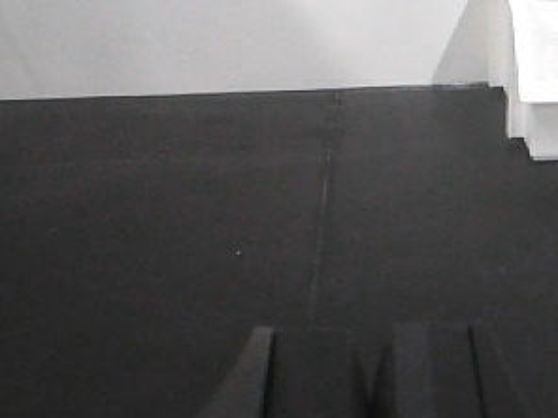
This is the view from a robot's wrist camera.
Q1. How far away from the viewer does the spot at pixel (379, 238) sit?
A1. around 22.5 inches

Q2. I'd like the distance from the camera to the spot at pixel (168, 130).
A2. around 30.7 inches

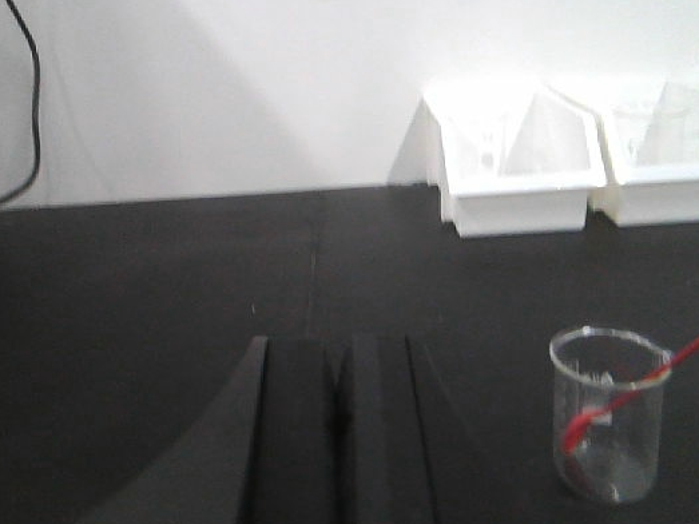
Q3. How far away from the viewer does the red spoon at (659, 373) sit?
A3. around 13.2 inches

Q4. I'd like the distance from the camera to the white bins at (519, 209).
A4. around 26.3 inches

